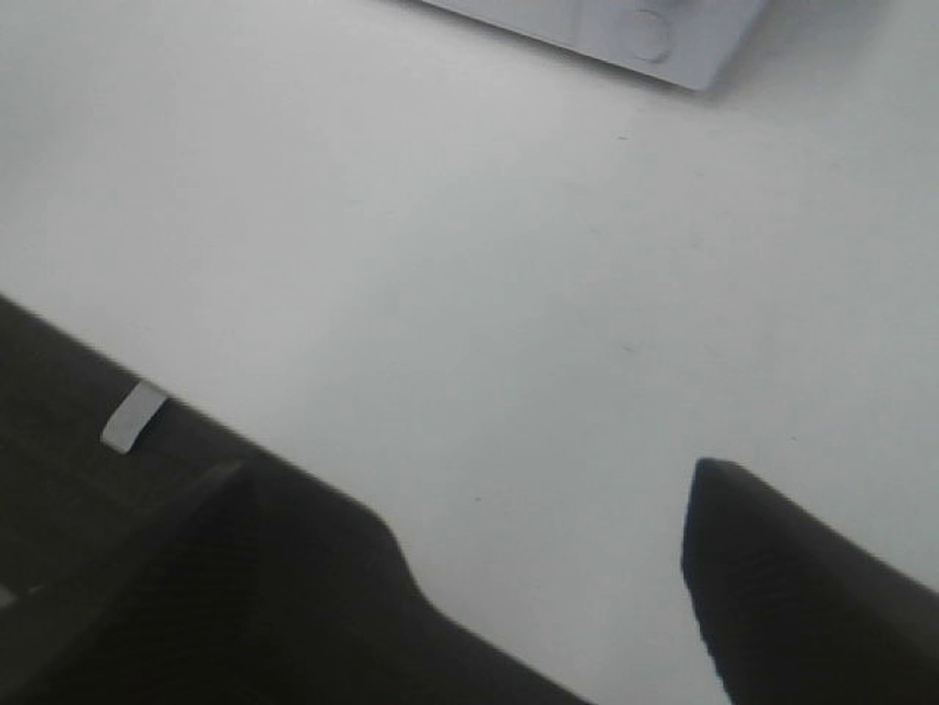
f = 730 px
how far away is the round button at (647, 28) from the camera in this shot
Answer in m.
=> About 0.457 meters
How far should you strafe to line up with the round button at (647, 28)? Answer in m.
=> Right: 0.119 meters
